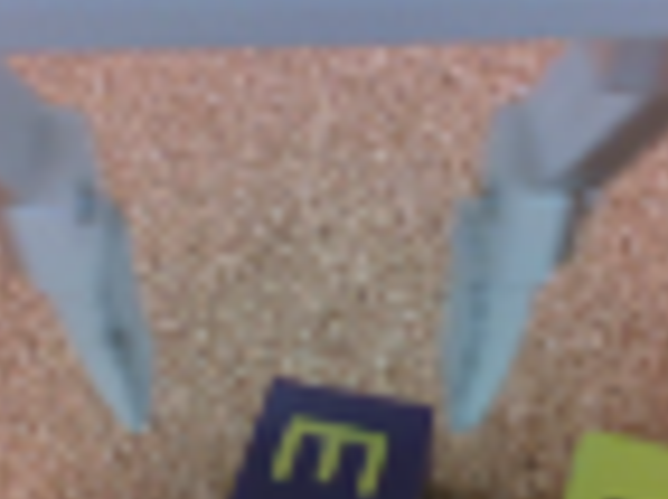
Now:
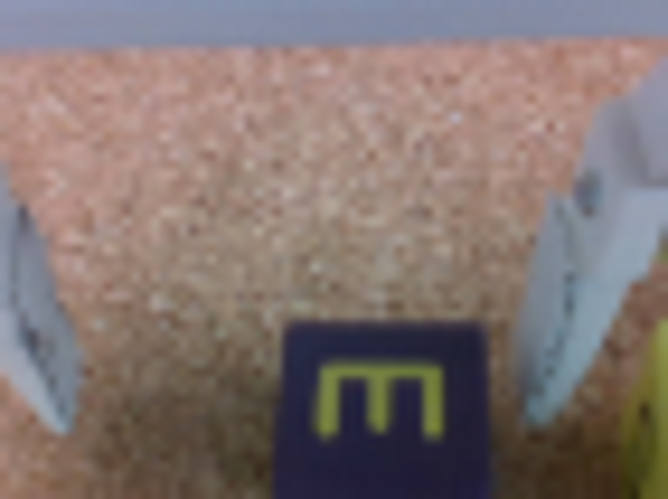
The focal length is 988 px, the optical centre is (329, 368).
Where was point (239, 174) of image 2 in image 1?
[292, 236]
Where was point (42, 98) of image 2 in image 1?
[146, 145]
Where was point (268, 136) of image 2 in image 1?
[324, 206]
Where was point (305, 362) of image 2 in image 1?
[280, 413]
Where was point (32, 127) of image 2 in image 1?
[132, 169]
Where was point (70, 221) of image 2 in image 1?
[146, 254]
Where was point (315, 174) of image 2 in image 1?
[353, 244]
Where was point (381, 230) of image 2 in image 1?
[398, 305]
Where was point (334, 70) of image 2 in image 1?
[395, 156]
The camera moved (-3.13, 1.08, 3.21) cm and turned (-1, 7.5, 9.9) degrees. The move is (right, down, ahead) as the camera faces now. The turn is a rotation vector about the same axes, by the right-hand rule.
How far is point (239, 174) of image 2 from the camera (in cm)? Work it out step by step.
Same point in image 1: (292, 236)
Lens distortion: small
Corrected for the turn = (292, 236) rotated by (1, -7.5, -9.9) degrees = (137, 236)
Disparity in x = 137 - 239 = -102 px
Pixels from centre = 137 - 329 = -192 px
Depth = (focal length * move right - pixels from centre * move ahead) / disparity = (988 * (-3.13) - (-192) * 3.21) / (-102) = (-3092.44 - (-616.32)) / (-102) = -2476.12 / (-102) = 24.3 cm
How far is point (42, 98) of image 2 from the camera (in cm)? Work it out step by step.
Same point in image 1: (146, 145)
Lens distortion: small
Corrected for the turn = (146, 145) rotated by (1, -7.5, -9.9) degrees = (-32, 166)
Disparity in x = -32 - 42 = -74 px
Pixels from centre = -32 - 329 = -361 px
Depth = (focal length * move right - pixels from centre * move ahead) / disparity = (988 * (-3.13) - (-361) * 3.21) / (-74) = (-3092.44 - (-1158.81)) / (-74) = -1933.63 / (-74) = 26.1 cm
